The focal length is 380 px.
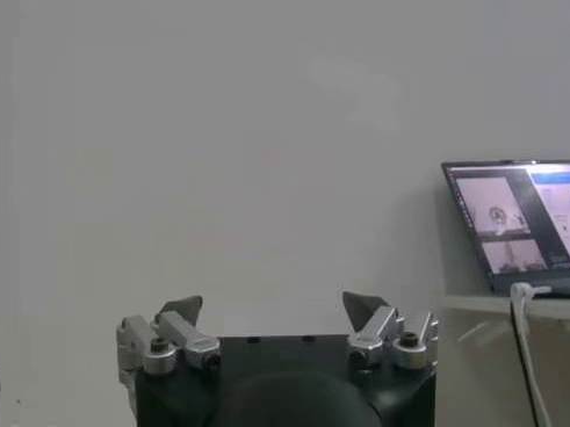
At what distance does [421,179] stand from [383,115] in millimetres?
143

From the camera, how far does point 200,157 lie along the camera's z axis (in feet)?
2.128

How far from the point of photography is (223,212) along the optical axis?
0.648 meters

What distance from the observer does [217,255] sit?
639 mm

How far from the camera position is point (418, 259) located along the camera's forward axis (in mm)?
728

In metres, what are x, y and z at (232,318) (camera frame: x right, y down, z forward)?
(-0.088, 0.176, 0.634)

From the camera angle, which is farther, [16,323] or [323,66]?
[323,66]

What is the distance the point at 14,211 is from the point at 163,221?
0.763 feet

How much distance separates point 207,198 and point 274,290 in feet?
0.637

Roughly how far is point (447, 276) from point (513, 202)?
0.607 ft

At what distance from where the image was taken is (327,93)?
72.1 cm

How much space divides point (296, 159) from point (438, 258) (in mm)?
328

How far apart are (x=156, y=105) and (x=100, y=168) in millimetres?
142

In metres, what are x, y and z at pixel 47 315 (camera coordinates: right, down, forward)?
(-0.377, 0.161, 0.579)

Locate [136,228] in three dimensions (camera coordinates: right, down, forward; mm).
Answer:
(-245, 24, 617)

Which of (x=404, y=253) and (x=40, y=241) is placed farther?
(x=404, y=253)

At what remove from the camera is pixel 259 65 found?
0.692 m

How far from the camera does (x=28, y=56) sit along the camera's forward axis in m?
0.601

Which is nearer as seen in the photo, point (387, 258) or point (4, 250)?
point (4, 250)

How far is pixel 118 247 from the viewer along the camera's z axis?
1.996ft

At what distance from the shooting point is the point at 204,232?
0.638 metres
